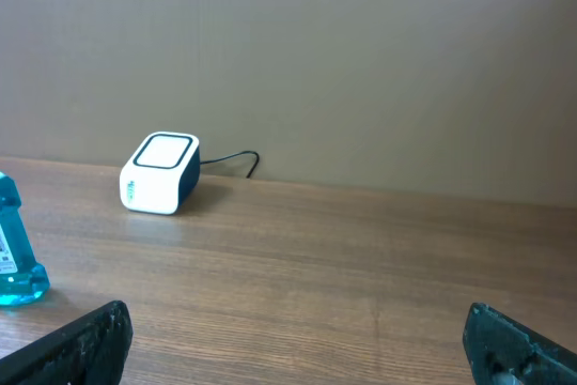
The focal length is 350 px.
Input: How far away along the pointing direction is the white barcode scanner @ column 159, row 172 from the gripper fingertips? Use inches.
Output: about 15.2 in
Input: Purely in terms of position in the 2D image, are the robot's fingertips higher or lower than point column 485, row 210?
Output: lower
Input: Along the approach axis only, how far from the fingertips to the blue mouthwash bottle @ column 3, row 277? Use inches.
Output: about 7.2 in
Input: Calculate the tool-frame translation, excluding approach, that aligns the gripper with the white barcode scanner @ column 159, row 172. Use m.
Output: left by 0.200 m, down by 0.109 m
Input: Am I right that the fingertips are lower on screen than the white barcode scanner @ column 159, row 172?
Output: yes
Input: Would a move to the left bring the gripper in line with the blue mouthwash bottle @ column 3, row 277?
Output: yes
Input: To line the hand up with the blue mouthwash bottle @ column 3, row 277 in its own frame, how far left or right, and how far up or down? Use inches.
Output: left by 10.9 in, down by 5.3 in
